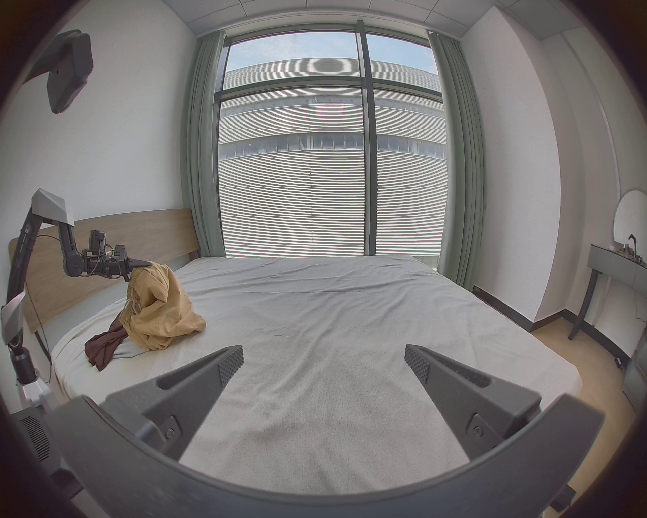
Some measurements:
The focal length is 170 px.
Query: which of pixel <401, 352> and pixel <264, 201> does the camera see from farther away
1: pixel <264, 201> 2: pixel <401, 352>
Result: 1: pixel <264, 201>
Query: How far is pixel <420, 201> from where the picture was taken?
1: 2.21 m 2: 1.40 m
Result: 2: 1.40 m
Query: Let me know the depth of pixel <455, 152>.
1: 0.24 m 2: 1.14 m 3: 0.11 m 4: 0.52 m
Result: 2: 1.14 m
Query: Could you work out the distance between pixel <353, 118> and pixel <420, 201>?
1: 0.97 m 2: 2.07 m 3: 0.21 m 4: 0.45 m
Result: 1: 0.97 m
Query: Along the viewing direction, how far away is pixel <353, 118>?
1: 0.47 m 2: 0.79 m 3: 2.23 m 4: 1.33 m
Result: 4: 1.33 m
